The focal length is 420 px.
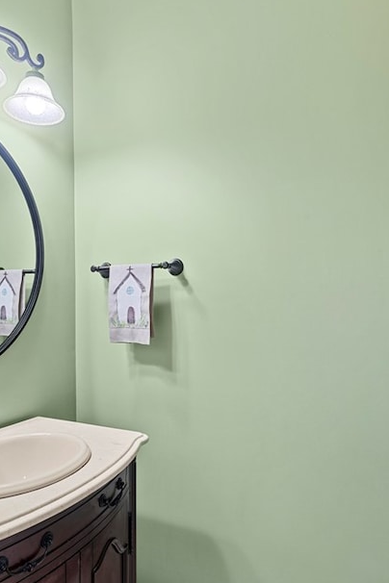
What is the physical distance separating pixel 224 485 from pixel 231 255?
82cm

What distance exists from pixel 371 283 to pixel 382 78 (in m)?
0.62

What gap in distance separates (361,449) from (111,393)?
36.3 inches

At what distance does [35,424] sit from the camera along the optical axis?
1.39 m

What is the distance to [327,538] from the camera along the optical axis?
1388 millimetres

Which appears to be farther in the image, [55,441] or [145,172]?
[145,172]

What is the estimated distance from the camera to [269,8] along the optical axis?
1490 mm

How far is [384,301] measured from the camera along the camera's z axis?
1340 mm

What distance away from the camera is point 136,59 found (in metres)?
1.68

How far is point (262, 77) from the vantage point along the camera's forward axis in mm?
1493

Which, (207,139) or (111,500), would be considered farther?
(207,139)

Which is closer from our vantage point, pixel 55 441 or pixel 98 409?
pixel 55 441

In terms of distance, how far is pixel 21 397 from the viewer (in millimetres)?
1474

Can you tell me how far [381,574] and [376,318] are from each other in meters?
0.78

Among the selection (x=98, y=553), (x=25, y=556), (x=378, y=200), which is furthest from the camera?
(x=378, y=200)

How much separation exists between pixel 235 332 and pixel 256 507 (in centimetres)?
61

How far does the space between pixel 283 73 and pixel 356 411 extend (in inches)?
44.4

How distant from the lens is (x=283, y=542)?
1.44 meters

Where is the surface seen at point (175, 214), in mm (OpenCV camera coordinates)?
(-77, -291, 1594)

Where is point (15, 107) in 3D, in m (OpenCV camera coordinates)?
(-0.62, -0.63, 1.41)

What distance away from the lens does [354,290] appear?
1370 millimetres

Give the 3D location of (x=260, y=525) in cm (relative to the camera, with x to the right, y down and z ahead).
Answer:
(22, 81, 146)

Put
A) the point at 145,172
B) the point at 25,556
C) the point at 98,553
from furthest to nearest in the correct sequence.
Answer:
the point at 145,172
the point at 98,553
the point at 25,556
